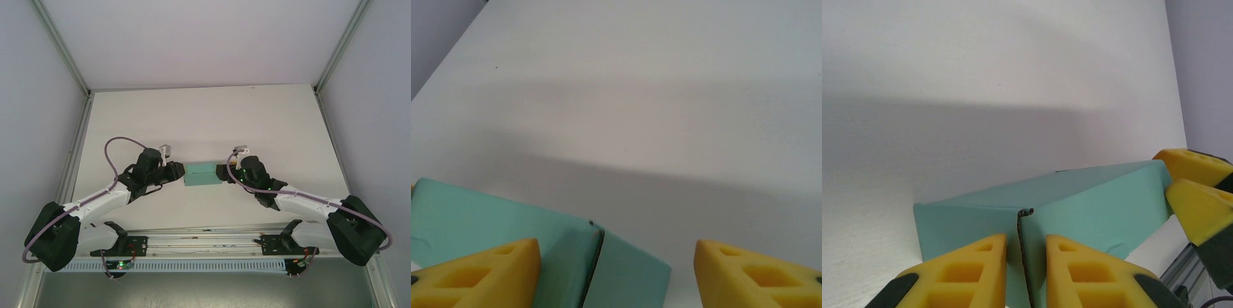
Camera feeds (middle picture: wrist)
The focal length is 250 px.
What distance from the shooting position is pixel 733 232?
0.16m

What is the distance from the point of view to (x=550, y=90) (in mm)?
329

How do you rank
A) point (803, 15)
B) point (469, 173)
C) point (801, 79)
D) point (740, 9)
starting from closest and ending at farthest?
1. point (801, 79)
2. point (803, 15)
3. point (740, 9)
4. point (469, 173)

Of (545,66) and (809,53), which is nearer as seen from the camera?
(809,53)

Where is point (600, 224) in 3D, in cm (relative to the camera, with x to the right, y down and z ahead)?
(-1.4, 5.8, 20.7)

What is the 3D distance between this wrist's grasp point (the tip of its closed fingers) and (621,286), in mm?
28

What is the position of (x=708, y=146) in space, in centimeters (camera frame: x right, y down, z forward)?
(7.2, -0.6, 20.0)

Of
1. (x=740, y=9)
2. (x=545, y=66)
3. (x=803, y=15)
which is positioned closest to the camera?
(x=803, y=15)

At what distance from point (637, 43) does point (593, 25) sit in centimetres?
10.4

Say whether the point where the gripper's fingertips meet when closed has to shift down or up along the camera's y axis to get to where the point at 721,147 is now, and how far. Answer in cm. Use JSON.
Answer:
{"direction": "up", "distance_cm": 4.1}

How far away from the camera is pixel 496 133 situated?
1.093 ft

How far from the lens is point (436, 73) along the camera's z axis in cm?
54.2

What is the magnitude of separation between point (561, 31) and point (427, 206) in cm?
33.5

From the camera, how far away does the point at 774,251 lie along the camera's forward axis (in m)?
0.15

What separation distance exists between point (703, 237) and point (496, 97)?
35.2cm

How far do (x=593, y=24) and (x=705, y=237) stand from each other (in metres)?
0.33

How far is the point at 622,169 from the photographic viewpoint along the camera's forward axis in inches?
8.80

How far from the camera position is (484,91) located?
405mm

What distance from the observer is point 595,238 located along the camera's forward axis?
9.1 centimetres

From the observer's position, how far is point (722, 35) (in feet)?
0.82

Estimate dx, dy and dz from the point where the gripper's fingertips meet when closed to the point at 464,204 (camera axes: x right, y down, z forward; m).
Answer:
(-0.083, -0.008, 0.039)

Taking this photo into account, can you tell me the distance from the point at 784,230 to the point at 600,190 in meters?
0.14

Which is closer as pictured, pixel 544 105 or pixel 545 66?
pixel 544 105

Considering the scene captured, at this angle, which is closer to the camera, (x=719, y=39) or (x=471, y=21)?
(x=719, y=39)

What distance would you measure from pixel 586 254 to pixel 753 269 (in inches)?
2.08

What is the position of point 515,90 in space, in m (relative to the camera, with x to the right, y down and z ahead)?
(-0.150, -0.093, 0.367)

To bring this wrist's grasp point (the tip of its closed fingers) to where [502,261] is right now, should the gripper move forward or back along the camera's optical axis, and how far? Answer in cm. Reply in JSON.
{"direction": "back", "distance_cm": 2.2}
